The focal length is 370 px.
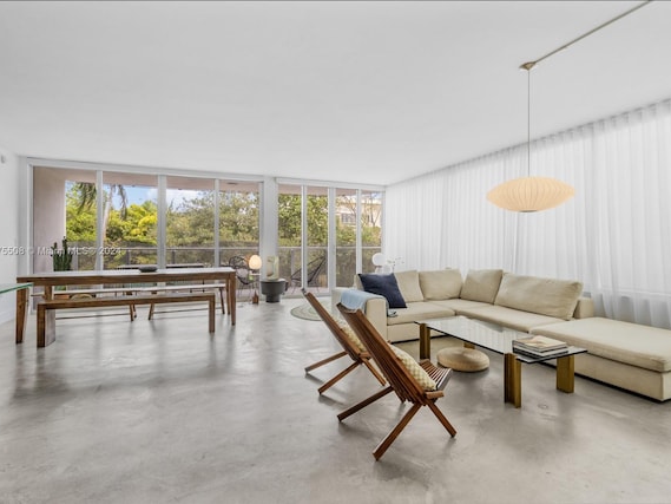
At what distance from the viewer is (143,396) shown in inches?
108

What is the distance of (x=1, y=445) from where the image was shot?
82.4 inches

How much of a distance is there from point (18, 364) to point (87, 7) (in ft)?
10.1

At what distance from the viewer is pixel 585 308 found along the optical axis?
3.76 meters

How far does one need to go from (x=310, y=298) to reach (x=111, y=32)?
2.22 meters

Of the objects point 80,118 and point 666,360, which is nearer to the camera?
point 666,360

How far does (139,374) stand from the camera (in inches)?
126

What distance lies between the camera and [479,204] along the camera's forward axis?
577 centimetres

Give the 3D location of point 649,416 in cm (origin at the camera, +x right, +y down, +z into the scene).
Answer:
(204, 106, 233)

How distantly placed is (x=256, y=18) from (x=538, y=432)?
302 centimetres

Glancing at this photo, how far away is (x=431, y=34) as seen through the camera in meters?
2.42

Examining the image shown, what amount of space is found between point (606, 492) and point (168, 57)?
3697 mm

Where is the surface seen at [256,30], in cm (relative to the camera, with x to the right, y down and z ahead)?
(-51, -144, 242)

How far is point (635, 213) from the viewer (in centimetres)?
368

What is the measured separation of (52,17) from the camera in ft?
7.56

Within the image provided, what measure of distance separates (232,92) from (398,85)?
1490 millimetres

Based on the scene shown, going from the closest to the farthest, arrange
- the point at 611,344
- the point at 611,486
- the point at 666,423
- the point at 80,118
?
the point at 611,486 → the point at 666,423 → the point at 611,344 → the point at 80,118

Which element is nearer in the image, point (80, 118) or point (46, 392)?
point (46, 392)

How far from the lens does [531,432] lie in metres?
2.14

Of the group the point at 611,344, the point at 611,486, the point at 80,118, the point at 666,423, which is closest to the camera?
the point at 611,486

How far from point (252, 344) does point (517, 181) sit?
3.12 m

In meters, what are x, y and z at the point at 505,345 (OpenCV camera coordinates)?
(1.30, 0.71, 2.78)
